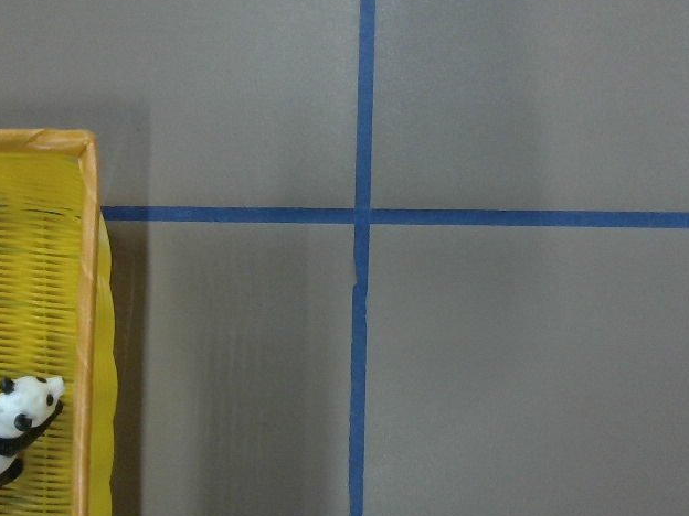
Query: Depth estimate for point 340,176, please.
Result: Around 0.338m.
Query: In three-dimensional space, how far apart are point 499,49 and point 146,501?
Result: Around 0.380m.
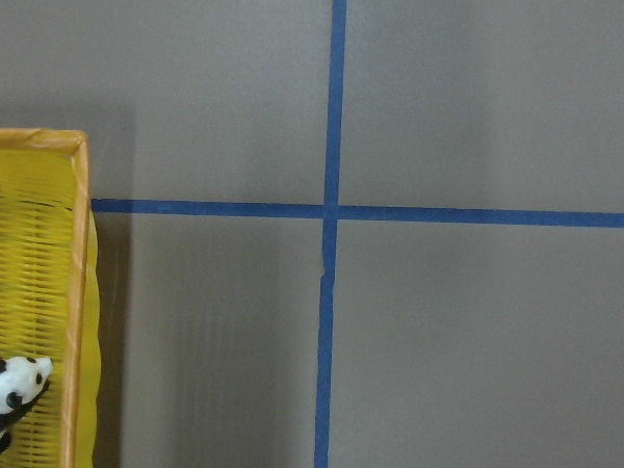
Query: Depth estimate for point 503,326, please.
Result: Around 0.333m.
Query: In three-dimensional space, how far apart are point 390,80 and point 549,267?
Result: Around 0.172m.
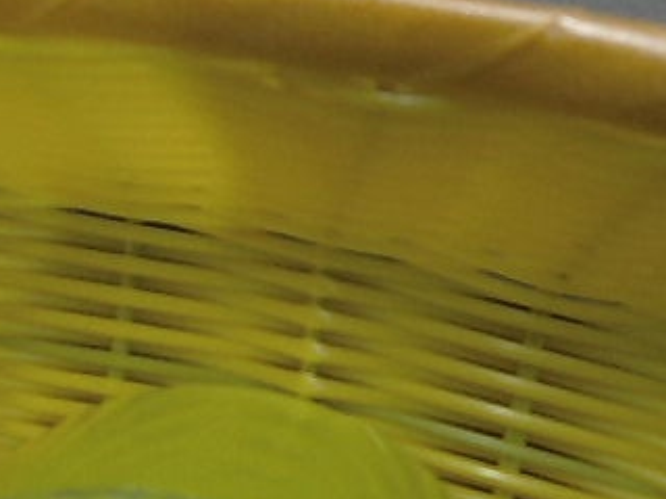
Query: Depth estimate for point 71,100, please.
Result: Around 0.127m.
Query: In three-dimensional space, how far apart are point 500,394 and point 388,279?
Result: Around 0.028m.
